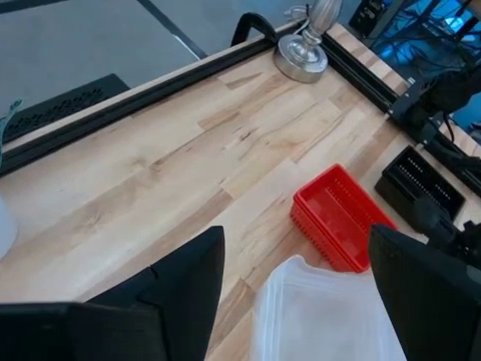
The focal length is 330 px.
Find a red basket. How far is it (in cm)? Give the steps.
Position in the image: (336, 212)
Edges: (315, 245), (369, 197)
Size in pixels = sqrt((369 - 315)^2 + (245 - 197)^2) = 72 px
True size ≈ 12.6 cm
Depth = focal length * true size / size in pixels = 330 * 12.6 / 72 = 57.8 cm
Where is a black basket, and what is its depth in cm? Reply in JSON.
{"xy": [411, 181], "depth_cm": 63.4}
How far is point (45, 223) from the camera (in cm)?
41.4
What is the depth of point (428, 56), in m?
2.699
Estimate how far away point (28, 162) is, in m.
0.442
